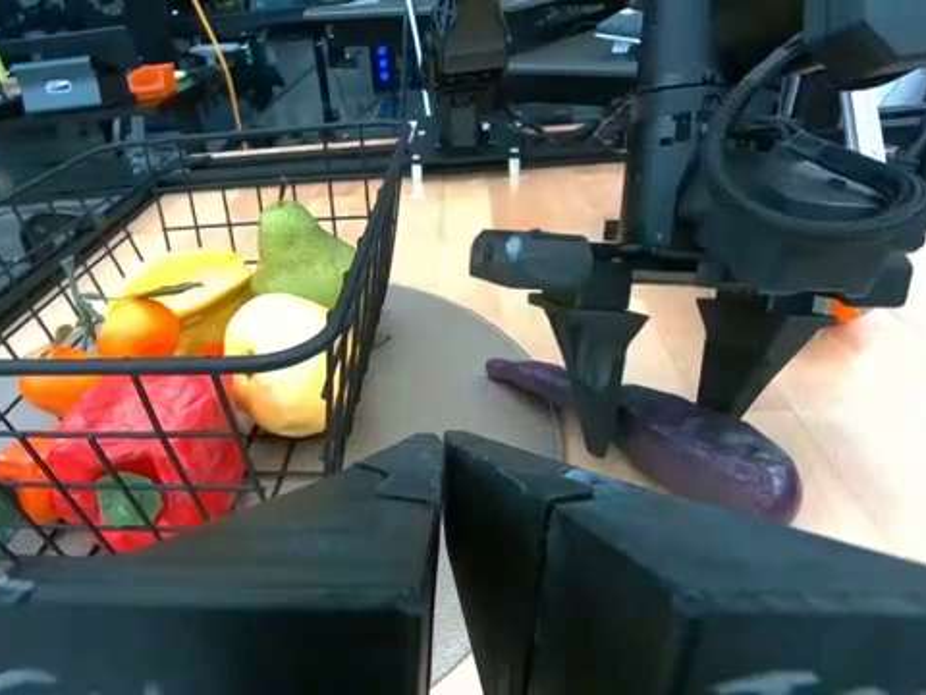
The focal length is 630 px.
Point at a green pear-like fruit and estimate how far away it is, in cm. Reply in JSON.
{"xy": [305, 253], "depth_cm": 37.0}
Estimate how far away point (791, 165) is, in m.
0.223
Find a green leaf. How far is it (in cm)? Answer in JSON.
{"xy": [116, 508], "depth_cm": 25.9}
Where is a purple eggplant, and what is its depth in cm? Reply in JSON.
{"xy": [699, 452], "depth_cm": 26.8}
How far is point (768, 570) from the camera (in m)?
0.048
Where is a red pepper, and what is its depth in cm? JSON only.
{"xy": [107, 412], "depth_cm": 27.0}
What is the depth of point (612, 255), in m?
0.259
